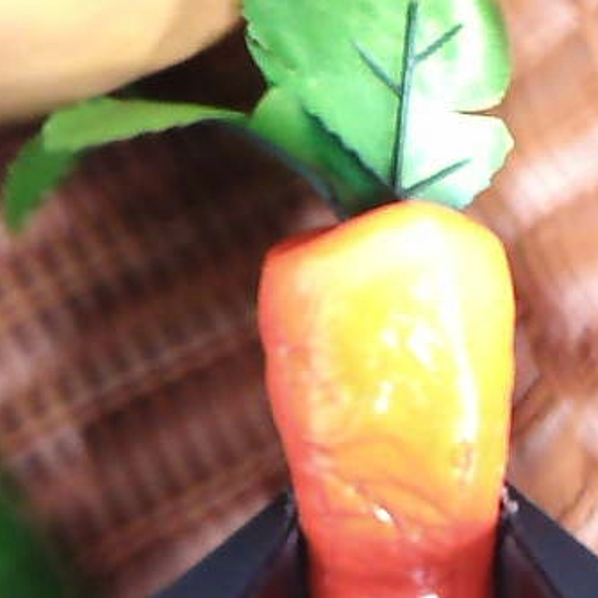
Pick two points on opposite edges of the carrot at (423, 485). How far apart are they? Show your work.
Actual span ≈ 2.8 cm
Edges: (294, 488), (500, 484)
Span in pixels = sqrt((500 - 294)^2 + (488 - 484)^2) = 206 px
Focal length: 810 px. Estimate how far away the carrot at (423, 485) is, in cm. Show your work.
Distance = focal length * actual span / span in pixels = 810 * 2.8 / 206 = 11.0 cm
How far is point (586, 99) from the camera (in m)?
0.13
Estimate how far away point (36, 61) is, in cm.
11.0
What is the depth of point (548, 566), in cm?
10.0
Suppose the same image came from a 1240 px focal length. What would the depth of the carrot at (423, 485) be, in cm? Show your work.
Distance = focal length * actual span / span in pixels = 1240 * 2.8 / 206 = 16.9 cm
